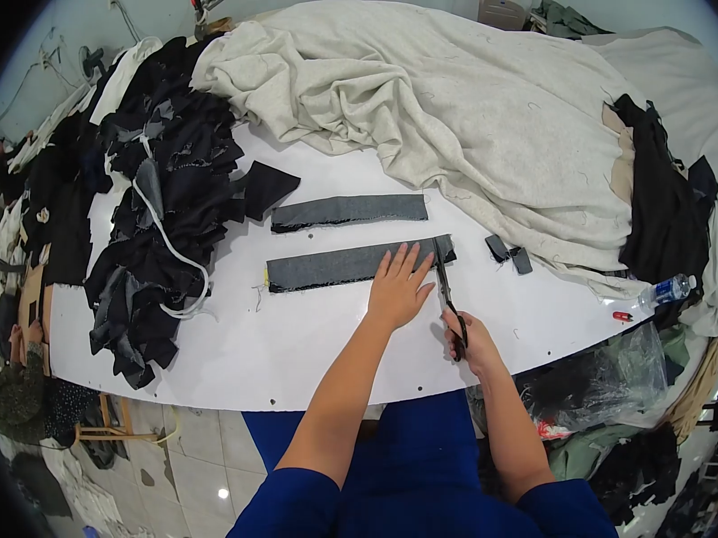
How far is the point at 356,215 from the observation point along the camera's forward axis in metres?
0.537

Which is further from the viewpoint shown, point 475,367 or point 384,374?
point 384,374

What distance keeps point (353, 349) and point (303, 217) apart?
0.931 ft

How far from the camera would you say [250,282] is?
0.506 metres

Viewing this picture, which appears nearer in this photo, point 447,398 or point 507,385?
point 507,385

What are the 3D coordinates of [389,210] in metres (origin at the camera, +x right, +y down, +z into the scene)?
(0.061, -0.115, 0.539)

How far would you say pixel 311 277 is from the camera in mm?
498

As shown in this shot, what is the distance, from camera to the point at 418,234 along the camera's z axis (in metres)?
0.531

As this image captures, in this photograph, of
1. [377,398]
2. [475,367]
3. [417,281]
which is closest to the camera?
[475,367]

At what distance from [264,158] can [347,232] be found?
0.955ft

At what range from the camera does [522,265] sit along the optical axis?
51.0 centimetres

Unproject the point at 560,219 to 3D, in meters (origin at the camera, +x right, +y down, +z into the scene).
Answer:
(0.435, -0.110, 0.478)

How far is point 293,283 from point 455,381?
34.8 centimetres

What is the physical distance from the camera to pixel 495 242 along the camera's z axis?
0.529 metres

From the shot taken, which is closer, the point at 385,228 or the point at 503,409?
the point at 503,409

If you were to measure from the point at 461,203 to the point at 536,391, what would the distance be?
77.4 centimetres

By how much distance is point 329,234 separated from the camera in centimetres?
53.2

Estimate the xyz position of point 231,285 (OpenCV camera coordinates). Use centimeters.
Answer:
(-25.3, 3.3, 50.6)

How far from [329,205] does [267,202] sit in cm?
13.1

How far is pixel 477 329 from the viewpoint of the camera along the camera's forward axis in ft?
1.350

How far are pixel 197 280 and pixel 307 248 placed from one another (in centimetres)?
22.4

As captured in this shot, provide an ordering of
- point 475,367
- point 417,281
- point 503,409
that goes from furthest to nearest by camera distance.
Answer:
point 417,281 > point 475,367 > point 503,409

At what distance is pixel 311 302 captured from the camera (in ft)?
1.635
